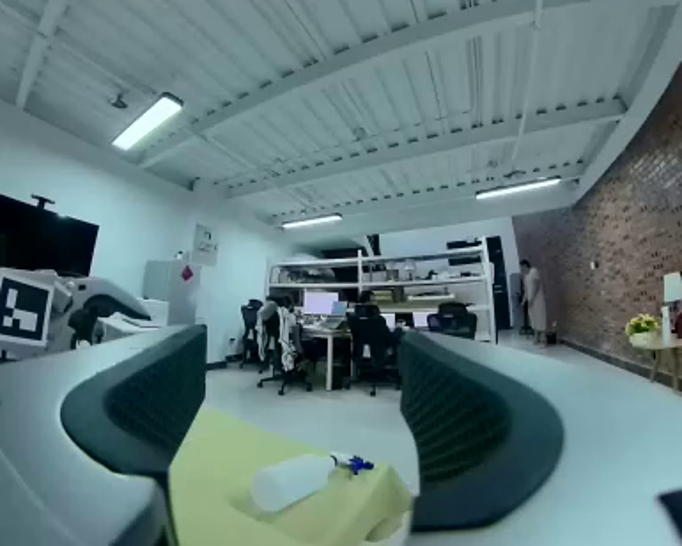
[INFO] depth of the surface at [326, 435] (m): 2.28
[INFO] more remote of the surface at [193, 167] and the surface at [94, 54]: surface at [193, 167]
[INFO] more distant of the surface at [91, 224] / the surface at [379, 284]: surface at [379, 284]
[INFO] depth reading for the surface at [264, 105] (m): 1.92
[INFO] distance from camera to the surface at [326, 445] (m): 2.09
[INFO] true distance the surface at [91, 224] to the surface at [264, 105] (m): 2.28
